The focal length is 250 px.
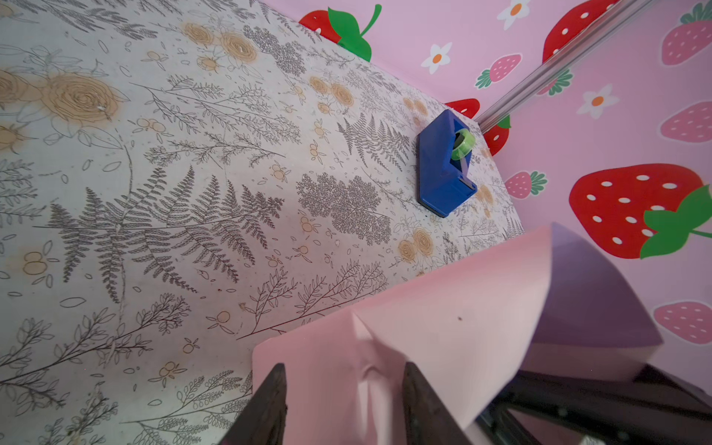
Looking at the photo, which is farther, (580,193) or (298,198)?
(580,193)

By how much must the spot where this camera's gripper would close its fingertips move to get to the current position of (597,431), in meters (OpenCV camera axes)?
(0.089, 0.013, -0.008)

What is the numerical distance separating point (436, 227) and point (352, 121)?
0.198m

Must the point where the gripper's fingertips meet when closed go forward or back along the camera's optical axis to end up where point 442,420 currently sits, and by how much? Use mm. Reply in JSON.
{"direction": "back", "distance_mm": 28}

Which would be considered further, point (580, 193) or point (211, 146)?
point (580, 193)

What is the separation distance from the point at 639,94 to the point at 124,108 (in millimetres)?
833

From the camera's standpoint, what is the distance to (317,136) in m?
0.317

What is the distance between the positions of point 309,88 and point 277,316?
28.5cm

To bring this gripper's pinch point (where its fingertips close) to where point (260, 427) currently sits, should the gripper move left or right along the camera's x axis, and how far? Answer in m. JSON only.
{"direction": "left", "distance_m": 0.022}

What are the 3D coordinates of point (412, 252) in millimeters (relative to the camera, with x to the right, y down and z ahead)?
(89, 24, 335)

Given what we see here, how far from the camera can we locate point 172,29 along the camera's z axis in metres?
0.259

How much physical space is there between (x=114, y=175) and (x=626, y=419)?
11.83 inches

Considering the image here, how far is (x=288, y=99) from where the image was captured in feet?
1.027

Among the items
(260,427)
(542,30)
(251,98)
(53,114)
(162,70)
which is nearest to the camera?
(260,427)

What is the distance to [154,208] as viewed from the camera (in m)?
0.190

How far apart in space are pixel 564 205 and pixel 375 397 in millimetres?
695

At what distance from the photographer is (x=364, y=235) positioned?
0.298 m

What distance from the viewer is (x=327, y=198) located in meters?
0.288

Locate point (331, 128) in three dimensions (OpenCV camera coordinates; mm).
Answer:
(-20, -133, 339)

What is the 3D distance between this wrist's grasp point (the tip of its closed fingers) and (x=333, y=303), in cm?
15.0

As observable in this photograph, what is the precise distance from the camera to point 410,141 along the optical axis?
1.461 ft

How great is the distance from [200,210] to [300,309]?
0.115 metres

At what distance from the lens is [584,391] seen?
96 mm

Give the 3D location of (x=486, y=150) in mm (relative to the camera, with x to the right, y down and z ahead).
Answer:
(364, -201, 645)

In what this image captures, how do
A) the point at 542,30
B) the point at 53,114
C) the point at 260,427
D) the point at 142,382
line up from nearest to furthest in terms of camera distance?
the point at 260,427
the point at 142,382
the point at 53,114
the point at 542,30

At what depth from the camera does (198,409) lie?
0.162 m

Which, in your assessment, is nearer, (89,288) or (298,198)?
(89,288)
